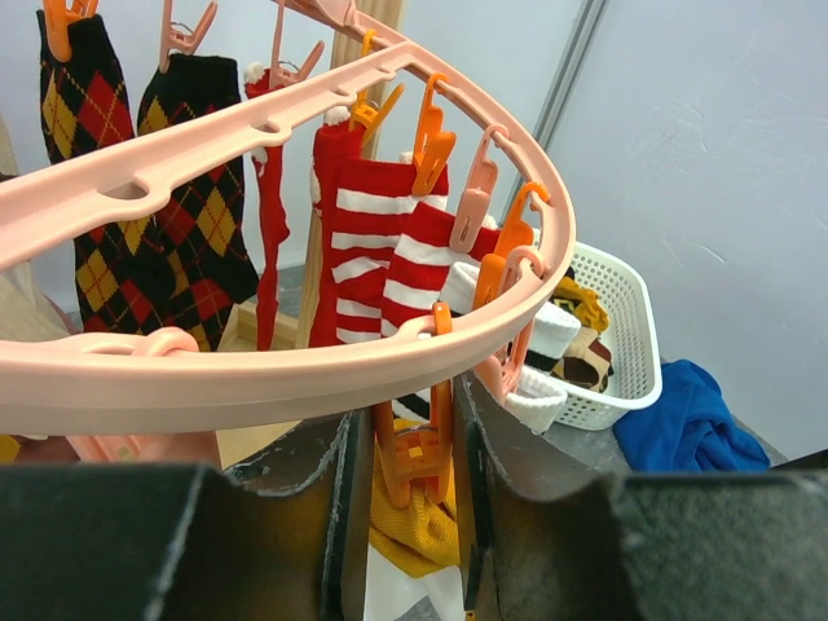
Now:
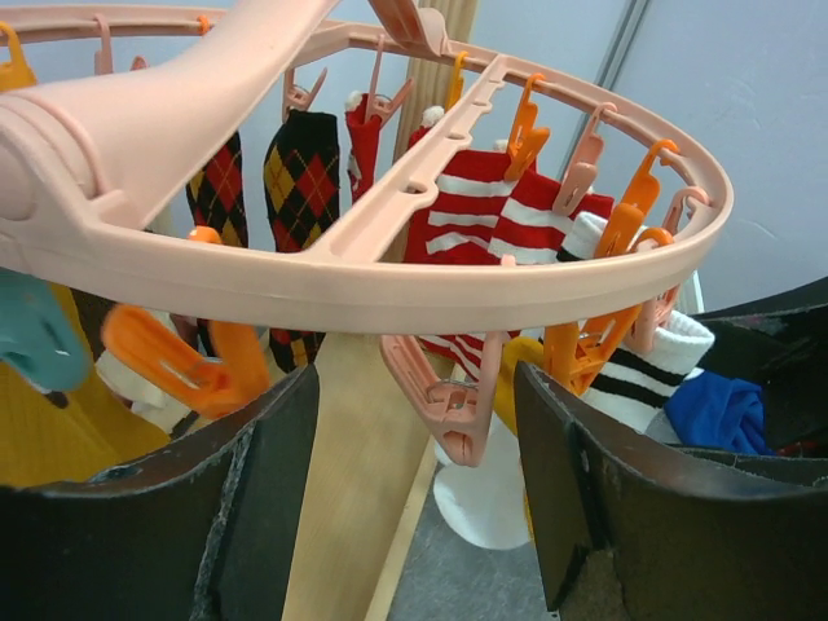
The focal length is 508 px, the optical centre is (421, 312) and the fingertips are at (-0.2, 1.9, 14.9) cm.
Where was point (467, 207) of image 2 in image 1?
[374, 227]
